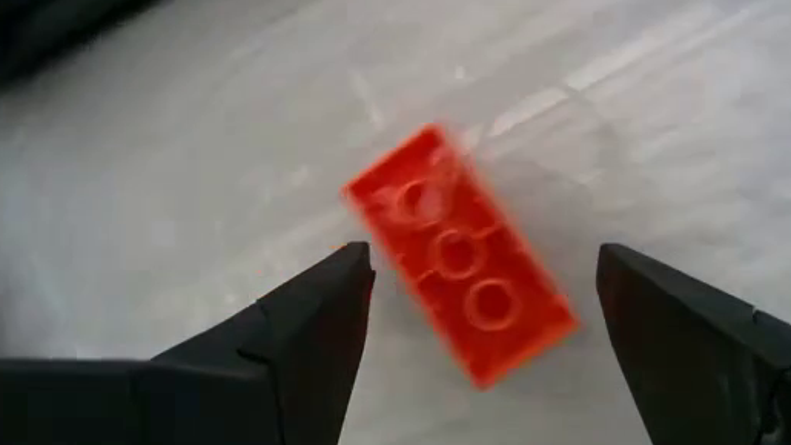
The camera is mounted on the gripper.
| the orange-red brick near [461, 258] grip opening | 31 mm |
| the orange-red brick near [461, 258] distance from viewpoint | 129 mm |
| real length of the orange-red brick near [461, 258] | 64 mm |
